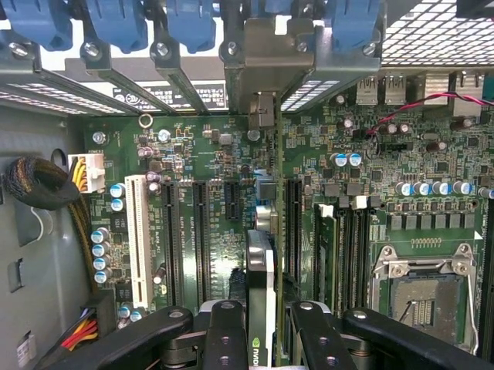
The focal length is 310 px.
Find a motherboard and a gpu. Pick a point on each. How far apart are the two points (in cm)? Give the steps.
Motherboard: pixel (194, 154), depth ≈ 20.0 cm
Gpu: pixel (261, 285), depth ≈ 12.6 cm
Gap in the image plane ≈ 7.5 cm
Depth gap = 20.0 - 12.6 = 7.4 cm
Straight-line distance = √(gap in the image plane² + depth gap²) = √(7.5² + 7.4²) = 10.5 cm
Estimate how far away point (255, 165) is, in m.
0.202
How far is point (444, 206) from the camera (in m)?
0.210
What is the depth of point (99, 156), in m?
0.192
